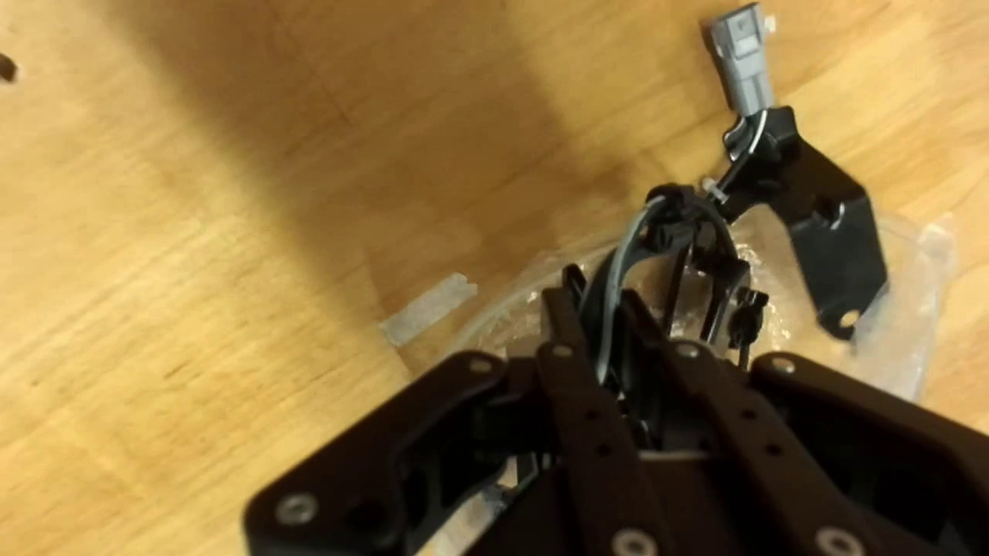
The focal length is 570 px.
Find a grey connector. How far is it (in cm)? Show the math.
Location: (736, 29)
Opposite edges: (721, 67), (765, 55)
Size in pixels = √((765 − 721)² + (67 − 55)²) = 46 px
Real size ≈ 1.6 cm
Distance = focal length × real size ÷ size in pixels = 570 × 1.6 ÷ 46 = 19.8 cm
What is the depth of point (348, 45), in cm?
19.1
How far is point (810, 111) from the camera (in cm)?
23.0
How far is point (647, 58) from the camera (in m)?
0.212
